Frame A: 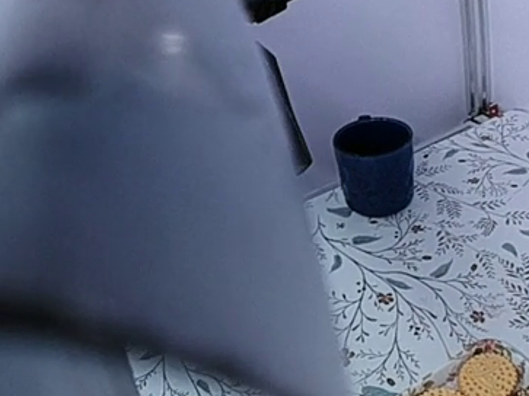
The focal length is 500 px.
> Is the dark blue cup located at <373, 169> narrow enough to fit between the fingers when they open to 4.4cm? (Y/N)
N.
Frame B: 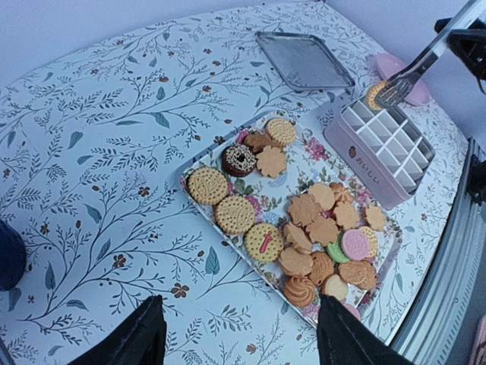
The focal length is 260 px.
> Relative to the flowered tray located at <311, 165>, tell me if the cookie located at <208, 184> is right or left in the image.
Left.
